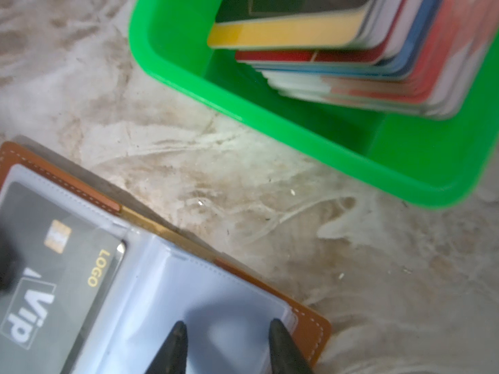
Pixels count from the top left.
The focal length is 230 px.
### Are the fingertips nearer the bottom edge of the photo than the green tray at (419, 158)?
Yes.

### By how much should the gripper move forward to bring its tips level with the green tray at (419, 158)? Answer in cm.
0.6 cm more.

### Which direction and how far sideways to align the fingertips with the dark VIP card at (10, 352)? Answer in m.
0.095 m left, approximately.

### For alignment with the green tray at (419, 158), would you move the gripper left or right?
My answer: right.

